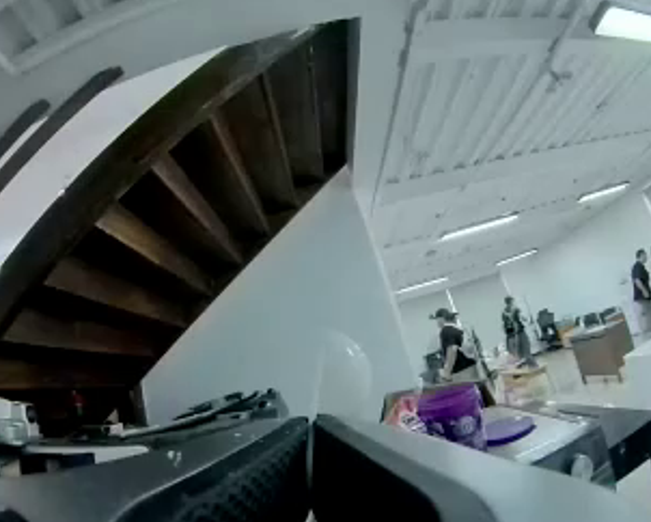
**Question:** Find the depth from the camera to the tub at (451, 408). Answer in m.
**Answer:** Roughly 0.723 m.

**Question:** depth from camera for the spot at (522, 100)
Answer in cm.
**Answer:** Roughly 226.8 cm.

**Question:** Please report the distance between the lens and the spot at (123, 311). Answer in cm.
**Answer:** Roughly 141.8 cm.

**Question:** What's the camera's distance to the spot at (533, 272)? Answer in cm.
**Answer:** Roughly 497.4 cm.

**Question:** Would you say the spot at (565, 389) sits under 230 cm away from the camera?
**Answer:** Nope.

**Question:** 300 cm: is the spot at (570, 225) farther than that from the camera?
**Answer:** Yep.

